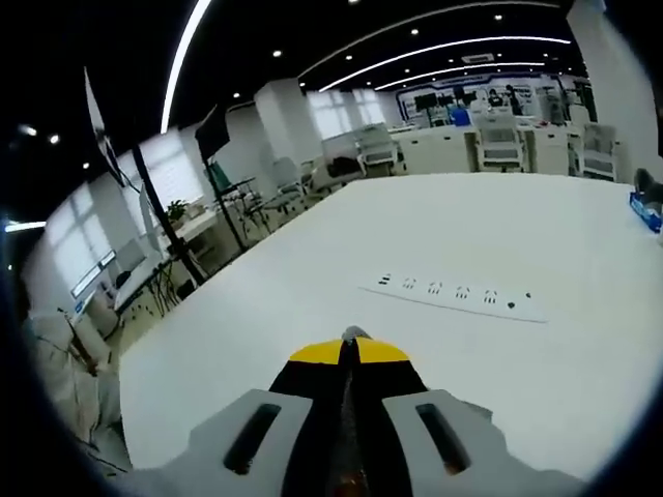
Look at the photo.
What's the camera's distance to the white power strip @ <456, 297>, in m? Round it. -> About 0.27 m.
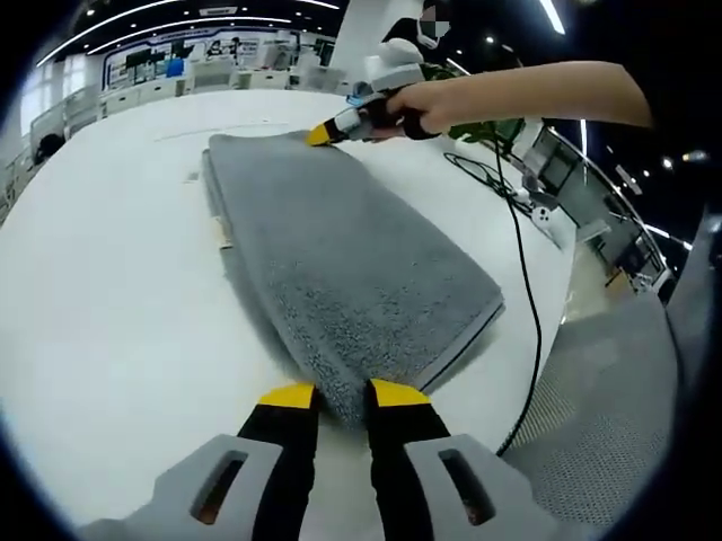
What's the camera's distance to pixel <222, 393>, in m? Round it. -> About 0.10 m.
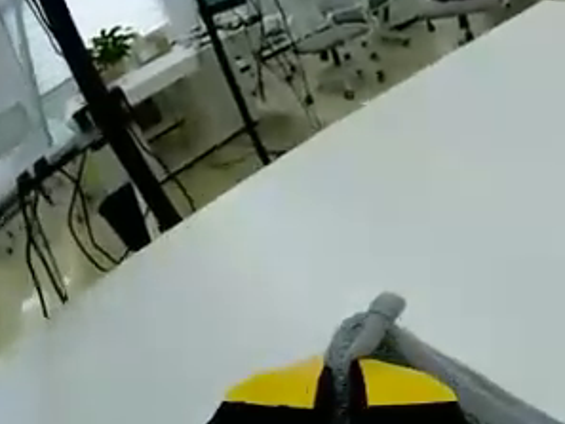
What's the camera's distance to the table @ <556, 179>, in m? Round it. -> About 0.24 m.
